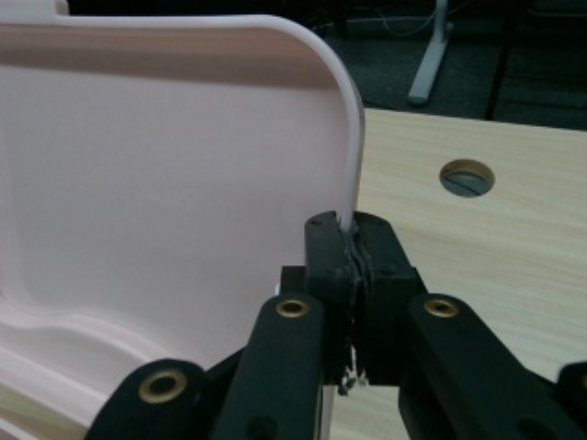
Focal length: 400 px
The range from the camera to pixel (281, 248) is 15 cm.
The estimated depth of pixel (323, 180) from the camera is 13 cm.
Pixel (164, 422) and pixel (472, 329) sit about 5 cm from each other.
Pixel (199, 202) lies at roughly 17 cm from the camera.
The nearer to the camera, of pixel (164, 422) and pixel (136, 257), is pixel (164, 422).
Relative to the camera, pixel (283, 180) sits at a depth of 14 cm.
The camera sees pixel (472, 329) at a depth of 6 cm.
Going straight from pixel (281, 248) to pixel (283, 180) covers 3 cm.
